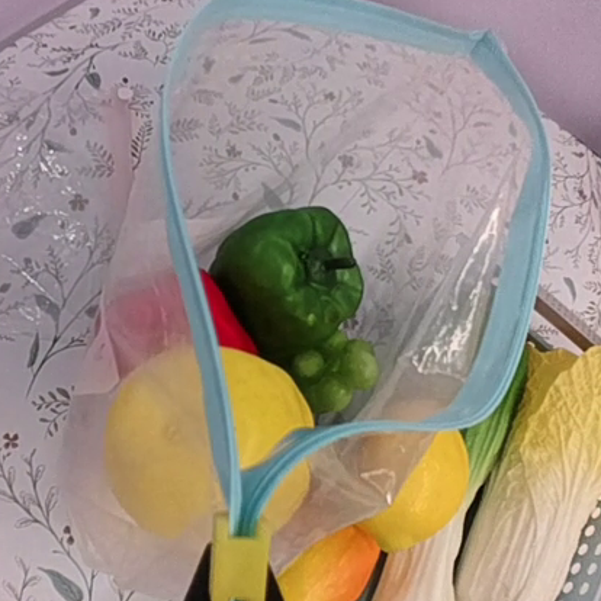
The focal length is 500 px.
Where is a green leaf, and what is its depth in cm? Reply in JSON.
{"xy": [64, 584], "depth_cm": 27.1}
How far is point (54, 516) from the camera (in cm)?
28.9
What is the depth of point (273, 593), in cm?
7.1
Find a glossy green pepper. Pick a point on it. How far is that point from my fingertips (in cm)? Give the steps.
Where the fingertips would meet: pixel (233, 559), depth ≈ 9.4 cm
Glossy green pepper: pixel (286, 272), depth ≈ 22.8 cm
Forward = object depth - fingertip depth = 22.8 - 9.4 = 13.4 cm
Right of the fingertips ≈ 2.5 cm
Down from the fingertips ≈ -6.9 cm
Total distance = sqrt(forward^2 + right^2 + down^2) = sqrt(13.4^2 + 2.5^2 + (-6.9)^2) = 15.3 cm
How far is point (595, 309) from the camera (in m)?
0.41
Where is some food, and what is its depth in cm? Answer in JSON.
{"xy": [587, 405], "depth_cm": 26.0}
